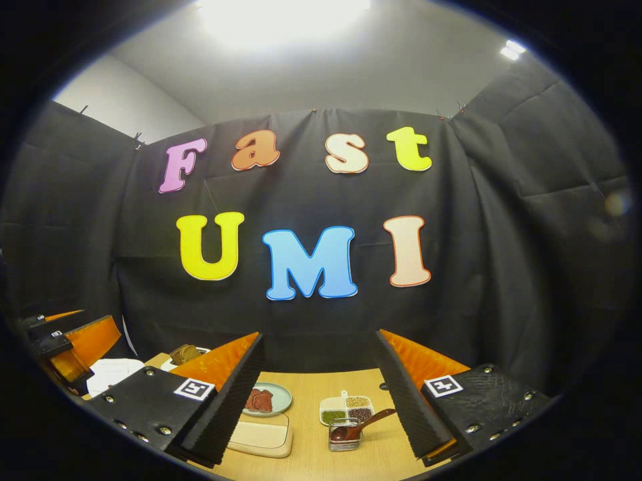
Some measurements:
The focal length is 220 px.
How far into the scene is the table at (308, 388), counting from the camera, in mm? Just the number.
574
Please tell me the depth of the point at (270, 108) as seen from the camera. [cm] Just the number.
194.2
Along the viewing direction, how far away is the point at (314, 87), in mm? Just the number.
1629
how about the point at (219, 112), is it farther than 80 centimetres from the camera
Yes
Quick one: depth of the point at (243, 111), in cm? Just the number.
194.3
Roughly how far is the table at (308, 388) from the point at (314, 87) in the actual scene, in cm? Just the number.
254.7
